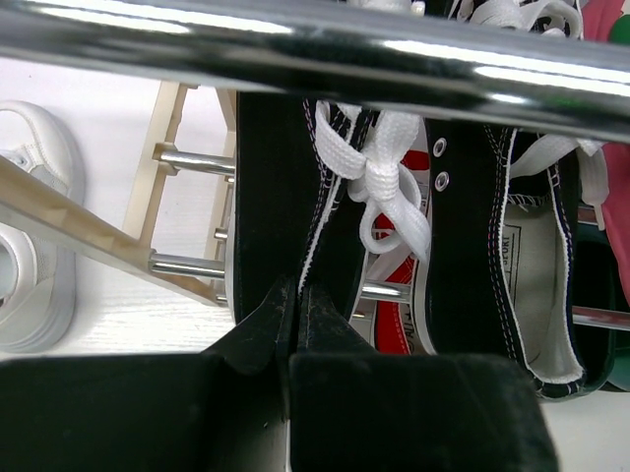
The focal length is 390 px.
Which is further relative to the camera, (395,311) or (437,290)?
(395,311)

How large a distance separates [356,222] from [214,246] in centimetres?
24.9

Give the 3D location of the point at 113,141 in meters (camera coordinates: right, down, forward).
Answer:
(-0.217, -0.107, 0.406)

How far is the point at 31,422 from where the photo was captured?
30 millimetres

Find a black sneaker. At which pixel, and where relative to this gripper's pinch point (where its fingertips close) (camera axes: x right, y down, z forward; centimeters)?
(268,177), offset (-1.3, -4.0, -0.4)

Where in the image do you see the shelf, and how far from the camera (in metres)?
[295, 34], 0.053 metres

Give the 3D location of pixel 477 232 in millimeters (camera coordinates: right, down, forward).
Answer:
(60, -3, 144)

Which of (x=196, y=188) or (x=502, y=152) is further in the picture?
(x=196, y=188)

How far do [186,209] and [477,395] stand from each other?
39.3 cm

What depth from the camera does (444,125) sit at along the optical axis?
169mm

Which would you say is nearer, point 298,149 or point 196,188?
point 298,149

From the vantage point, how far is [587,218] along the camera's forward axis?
0.673 feet

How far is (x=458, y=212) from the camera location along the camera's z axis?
155mm

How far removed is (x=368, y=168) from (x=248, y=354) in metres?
0.060

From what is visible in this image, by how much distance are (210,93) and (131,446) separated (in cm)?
45.1

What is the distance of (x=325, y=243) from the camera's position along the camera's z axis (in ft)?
0.442

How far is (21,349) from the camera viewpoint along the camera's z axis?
0.333 m

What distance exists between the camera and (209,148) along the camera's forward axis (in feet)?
1.350

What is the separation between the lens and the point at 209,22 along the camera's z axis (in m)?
0.052
